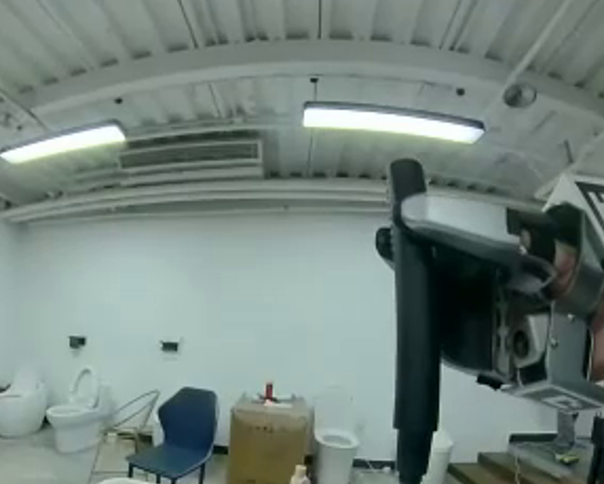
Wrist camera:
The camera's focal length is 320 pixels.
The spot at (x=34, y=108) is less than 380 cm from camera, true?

Yep.

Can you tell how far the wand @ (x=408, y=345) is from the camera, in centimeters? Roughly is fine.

Roughly 19 cm.

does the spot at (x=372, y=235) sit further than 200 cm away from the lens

Yep.

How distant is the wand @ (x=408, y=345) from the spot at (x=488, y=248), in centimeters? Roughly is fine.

Roughly 8 cm.

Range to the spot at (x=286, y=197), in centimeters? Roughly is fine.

Roughly 294 cm.

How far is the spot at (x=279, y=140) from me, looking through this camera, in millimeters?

Roughly 2868 mm.

